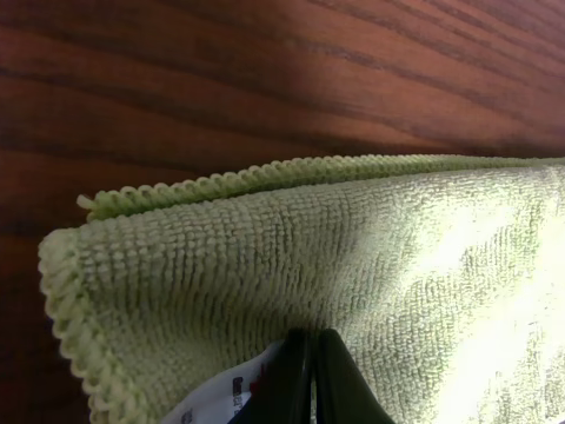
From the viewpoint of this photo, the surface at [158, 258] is 3.0 inches away.
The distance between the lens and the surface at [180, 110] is 3.3 inches.
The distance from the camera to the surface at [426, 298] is 4.6 inches.
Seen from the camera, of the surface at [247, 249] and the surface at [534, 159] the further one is the surface at [534, 159].
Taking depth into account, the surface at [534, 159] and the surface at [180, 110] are 5.8 inches apart.
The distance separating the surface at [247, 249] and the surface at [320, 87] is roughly 1.9 inches.
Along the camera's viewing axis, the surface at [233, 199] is 3.4 inches out.
